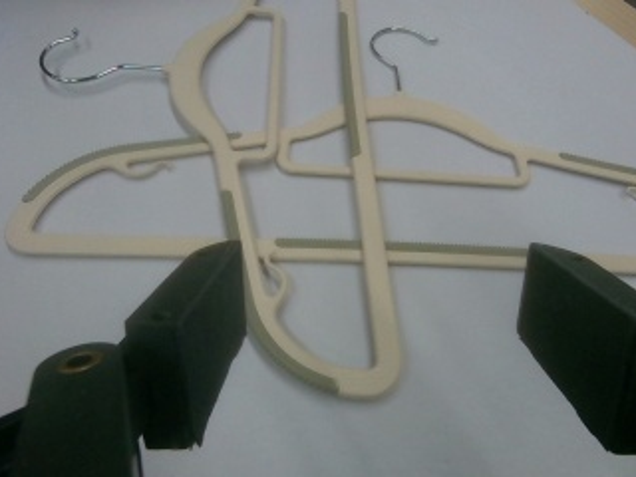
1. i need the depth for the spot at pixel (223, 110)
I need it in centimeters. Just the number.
28.0
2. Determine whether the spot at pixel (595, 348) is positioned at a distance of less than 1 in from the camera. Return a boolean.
false
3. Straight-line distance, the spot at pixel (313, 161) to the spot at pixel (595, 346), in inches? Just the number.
8.0
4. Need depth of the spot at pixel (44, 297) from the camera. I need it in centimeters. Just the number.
21.0
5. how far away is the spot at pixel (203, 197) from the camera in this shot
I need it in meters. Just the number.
0.243
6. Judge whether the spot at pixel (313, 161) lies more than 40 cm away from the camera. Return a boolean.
false
